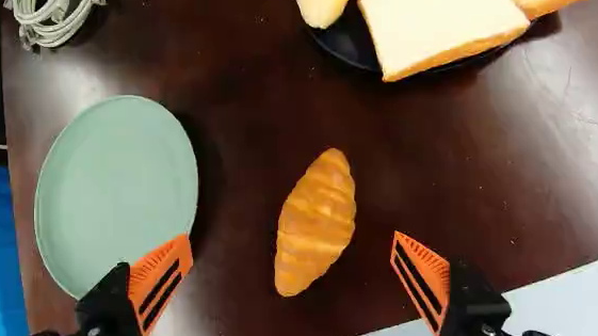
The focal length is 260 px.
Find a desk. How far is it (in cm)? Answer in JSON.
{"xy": [258, 332], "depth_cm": 26.1}
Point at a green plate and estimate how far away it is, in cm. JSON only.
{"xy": [118, 195], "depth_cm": 32.2}
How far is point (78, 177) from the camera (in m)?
0.342
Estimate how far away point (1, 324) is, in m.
0.630
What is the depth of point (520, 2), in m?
0.205
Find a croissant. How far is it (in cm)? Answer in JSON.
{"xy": [317, 222], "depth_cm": 21.4}
